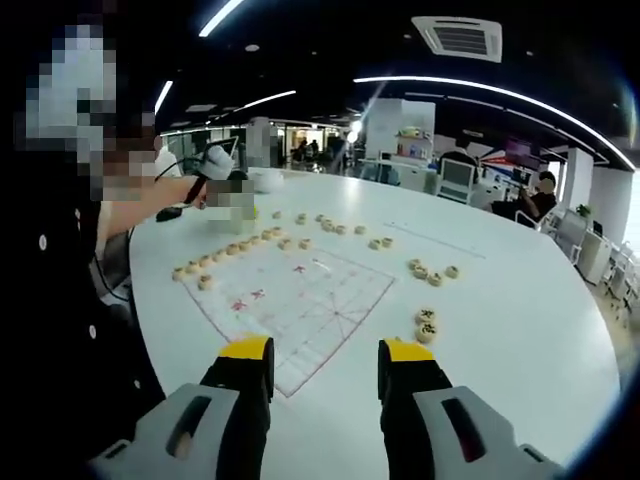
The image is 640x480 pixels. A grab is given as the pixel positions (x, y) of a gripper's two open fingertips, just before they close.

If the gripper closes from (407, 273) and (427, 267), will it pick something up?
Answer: Yes

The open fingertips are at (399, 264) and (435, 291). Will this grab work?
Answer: No

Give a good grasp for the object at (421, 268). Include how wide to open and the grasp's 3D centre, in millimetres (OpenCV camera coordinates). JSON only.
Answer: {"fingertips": [[407, 261], [442, 286]], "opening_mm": 87, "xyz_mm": [169, 57, 336]}

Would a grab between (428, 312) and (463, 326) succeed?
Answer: No

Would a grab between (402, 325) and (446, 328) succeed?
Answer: Yes

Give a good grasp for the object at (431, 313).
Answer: [[407, 324], [441, 328]]

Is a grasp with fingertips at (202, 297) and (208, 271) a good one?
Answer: Yes

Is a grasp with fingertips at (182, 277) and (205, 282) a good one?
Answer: No

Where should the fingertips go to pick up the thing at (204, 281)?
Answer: [[196, 281], [216, 284]]

